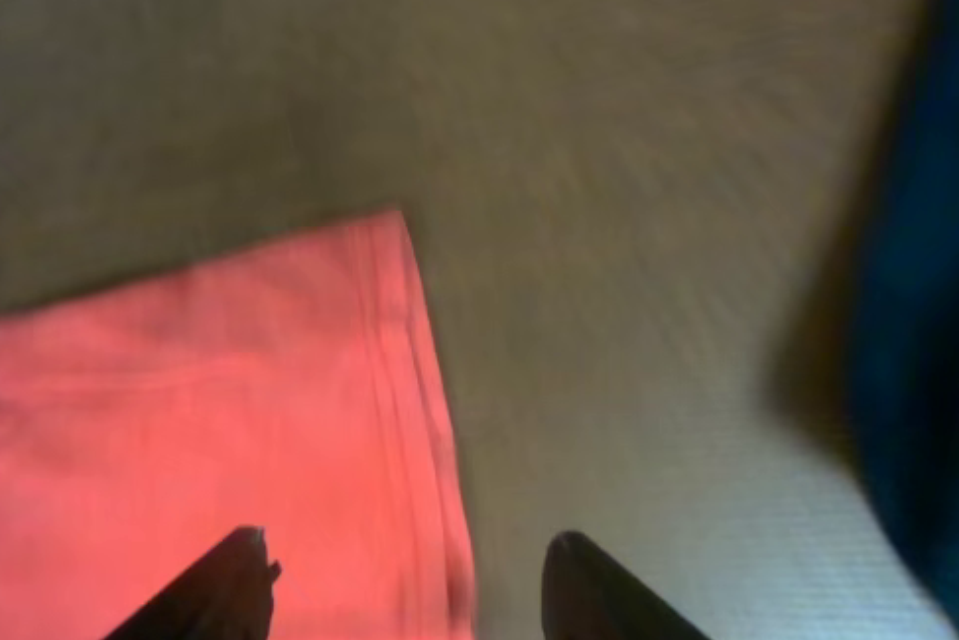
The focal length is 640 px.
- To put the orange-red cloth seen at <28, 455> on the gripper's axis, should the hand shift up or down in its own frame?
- The gripper should go down.
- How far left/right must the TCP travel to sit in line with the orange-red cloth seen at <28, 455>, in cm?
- That's 14 centimetres to the left.
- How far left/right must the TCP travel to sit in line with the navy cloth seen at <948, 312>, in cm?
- That's 13 centimetres to the right.
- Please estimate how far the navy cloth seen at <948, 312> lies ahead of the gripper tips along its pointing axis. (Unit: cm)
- It's 7 centimetres.
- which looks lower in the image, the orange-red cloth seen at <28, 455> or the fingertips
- The fingertips are lower in the image.
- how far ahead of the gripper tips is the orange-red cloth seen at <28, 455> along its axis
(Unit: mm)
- Roughly 116 millimetres ahead of the tips.
